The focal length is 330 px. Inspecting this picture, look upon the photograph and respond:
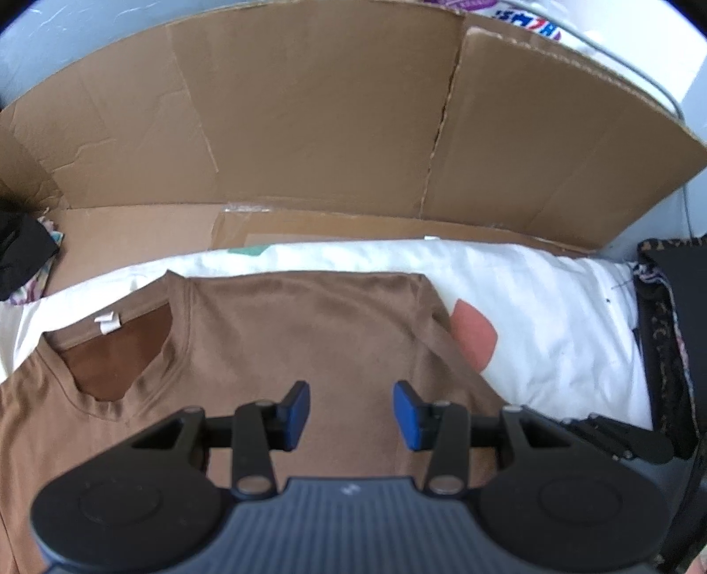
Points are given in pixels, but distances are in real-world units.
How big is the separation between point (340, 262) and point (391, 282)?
5.0 centimetres

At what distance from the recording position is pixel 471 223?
31.4cm

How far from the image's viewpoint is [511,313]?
26.1 cm

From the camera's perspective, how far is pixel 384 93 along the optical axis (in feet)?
0.660

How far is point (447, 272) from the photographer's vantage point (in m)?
0.279

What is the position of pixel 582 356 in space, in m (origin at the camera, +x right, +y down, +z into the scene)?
(0.211, 0.041, 0.241)

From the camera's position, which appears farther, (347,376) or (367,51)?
(347,376)

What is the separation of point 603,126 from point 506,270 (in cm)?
15.9

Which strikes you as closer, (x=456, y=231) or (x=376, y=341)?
(x=376, y=341)

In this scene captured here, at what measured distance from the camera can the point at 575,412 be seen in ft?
0.751

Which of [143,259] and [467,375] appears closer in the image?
[467,375]

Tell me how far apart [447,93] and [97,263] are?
416 mm

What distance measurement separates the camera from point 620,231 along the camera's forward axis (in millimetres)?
252

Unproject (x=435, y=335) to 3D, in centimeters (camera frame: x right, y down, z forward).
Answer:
(6.7, 1.9, 25.2)

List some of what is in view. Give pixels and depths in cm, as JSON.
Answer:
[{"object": "white label", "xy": [108, 321], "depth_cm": 25.3}, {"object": "white sheet", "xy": [553, 318], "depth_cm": 25.4}, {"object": "cardboard wall", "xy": [309, 123], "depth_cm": 23.7}, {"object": "brown V-neck T-shirt", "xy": [309, 326], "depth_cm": 25.8}]

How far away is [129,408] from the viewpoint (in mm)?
228

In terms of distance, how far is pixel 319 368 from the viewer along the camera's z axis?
24.6 centimetres

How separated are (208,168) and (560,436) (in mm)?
351
